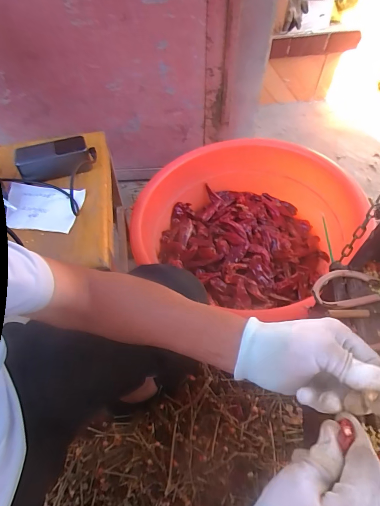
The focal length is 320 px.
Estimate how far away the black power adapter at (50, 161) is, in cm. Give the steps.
Endpoints: (16, 167), (95, 151)
Actual size ~ 15.6 cm
Size in the image = sqrt((95 - 16)**2 + (167 - 151)**2) = 81 px
Depth = focal length * actual size / size in the image = 320 * 15.6 / 81 = 61.6 cm
